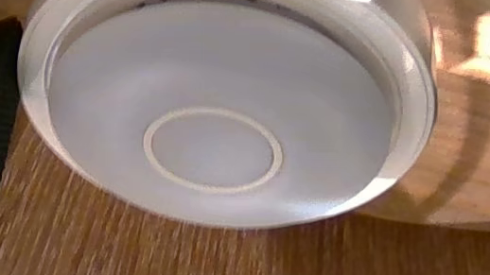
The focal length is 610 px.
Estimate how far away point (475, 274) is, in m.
0.211
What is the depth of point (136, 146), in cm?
11.4
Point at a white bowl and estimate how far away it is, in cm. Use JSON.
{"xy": [224, 68], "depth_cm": 9.3}
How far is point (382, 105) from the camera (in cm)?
10.3
